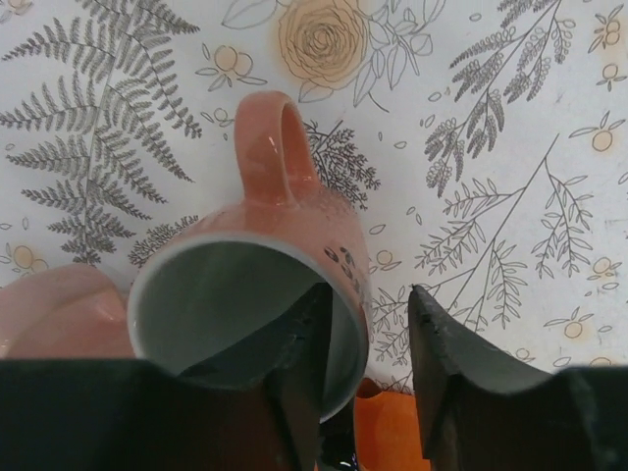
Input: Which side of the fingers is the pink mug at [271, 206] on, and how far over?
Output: 2.9 cm to the left
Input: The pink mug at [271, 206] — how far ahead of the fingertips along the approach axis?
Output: ~0.9 cm
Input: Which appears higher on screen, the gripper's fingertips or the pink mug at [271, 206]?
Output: the pink mug at [271, 206]
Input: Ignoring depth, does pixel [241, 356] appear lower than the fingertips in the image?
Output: yes
